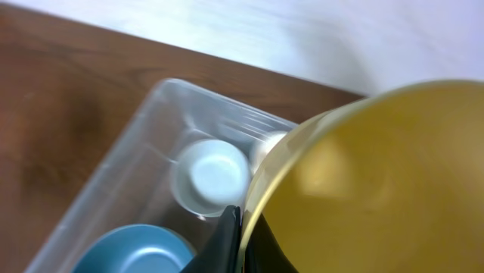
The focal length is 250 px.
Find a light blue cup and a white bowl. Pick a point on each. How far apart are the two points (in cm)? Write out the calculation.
Light blue cup: at (138, 249), depth ~ 34.7 cm
White bowl: at (210, 180), depth ~ 42.4 cm
Gap in the image plane ~ 12.5 cm
Depth gap = 42.4 - 34.7 = 7.7 cm
Straight-line distance = sqrt(gap in the image plane**2 + depth gap**2) = sqrt(12.5**2 + 7.7**2) = 14.7 cm
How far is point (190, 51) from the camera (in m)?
0.56
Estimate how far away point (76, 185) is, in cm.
43.6
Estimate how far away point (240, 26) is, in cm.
44.8
